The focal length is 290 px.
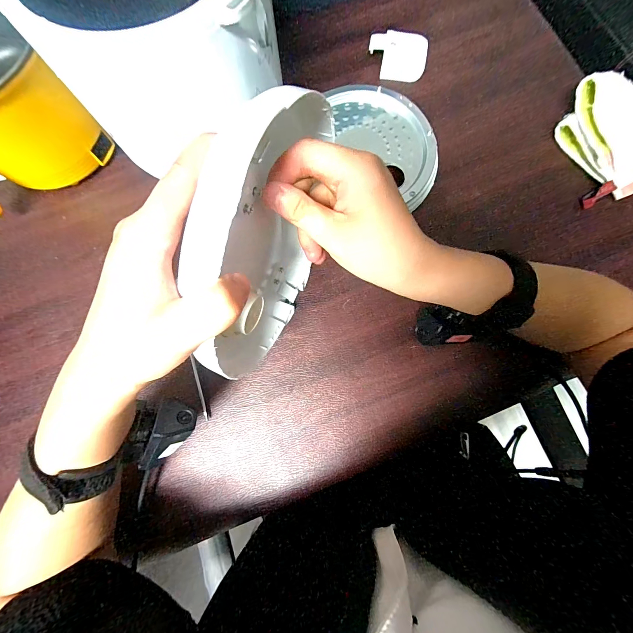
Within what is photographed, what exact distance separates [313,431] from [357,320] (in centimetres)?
13.4

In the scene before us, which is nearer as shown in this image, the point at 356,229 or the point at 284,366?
the point at 356,229

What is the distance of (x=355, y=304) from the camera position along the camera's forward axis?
343 millimetres

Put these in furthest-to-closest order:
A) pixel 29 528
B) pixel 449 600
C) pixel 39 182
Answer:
1. pixel 39 182
2. pixel 29 528
3. pixel 449 600

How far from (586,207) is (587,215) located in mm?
11

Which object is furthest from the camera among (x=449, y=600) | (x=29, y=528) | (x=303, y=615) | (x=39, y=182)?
(x=39, y=182)

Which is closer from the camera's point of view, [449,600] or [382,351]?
[449,600]

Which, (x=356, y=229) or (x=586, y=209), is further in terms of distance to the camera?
(x=586, y=209)

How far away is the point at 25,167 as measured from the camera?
0.337 metres

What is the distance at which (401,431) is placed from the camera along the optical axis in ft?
1.055

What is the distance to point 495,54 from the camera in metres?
0.427

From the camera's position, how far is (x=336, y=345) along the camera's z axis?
0.333 m

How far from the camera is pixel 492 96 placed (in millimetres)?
409

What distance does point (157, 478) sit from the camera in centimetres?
30.6

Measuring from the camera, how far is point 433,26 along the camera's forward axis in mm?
435

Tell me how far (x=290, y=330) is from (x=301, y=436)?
0.382 ft

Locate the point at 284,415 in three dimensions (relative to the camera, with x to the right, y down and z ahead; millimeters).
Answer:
(-36, 109, 320)

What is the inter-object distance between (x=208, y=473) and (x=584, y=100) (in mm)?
635

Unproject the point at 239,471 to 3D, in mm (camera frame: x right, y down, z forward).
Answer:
(-83, 166, 311)

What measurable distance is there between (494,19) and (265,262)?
54.7cm

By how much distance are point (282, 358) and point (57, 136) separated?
0.360m

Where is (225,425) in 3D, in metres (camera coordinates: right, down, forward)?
(-0.100, 0.119, 0.319)

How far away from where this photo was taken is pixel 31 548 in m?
0.209
